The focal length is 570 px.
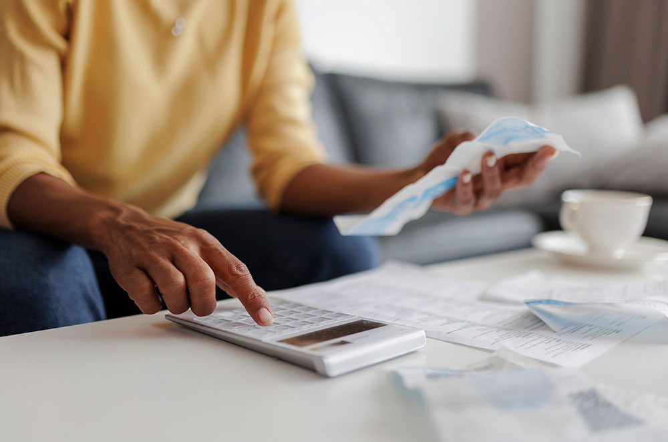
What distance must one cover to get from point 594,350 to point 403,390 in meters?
0.17

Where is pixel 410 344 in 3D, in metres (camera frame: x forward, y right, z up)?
(0.44, 0.06, -0.10)

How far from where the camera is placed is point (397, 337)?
0.43 m

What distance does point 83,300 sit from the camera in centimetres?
64

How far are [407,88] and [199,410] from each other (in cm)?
204

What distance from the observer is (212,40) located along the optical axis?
1.02 meters

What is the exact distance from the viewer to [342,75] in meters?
2.13

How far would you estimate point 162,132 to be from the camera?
3.21 feet

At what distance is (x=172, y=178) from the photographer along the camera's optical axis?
1.03 m

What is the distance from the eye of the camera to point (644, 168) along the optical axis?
1.75 metres

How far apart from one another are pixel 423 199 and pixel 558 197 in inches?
59.2

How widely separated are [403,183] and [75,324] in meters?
0.47

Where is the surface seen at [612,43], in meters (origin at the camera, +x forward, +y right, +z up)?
(3.10, 1.52, 0.97)

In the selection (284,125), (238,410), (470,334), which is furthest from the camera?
(284,125)

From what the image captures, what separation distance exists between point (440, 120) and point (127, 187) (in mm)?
1528

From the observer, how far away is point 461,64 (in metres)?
2.97

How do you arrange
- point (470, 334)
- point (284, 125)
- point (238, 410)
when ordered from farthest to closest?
1. point (284, 125)
2. point (470, 334)
3. point (238, 410)

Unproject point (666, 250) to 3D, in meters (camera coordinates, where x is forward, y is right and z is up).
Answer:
(0.89, 0.52, -0.05)

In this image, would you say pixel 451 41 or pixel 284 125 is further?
pixel 451 41

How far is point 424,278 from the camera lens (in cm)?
71

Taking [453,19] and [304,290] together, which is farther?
[453,19]

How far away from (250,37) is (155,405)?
0.84 meters

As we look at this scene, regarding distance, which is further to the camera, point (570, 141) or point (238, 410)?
point (570, 141)
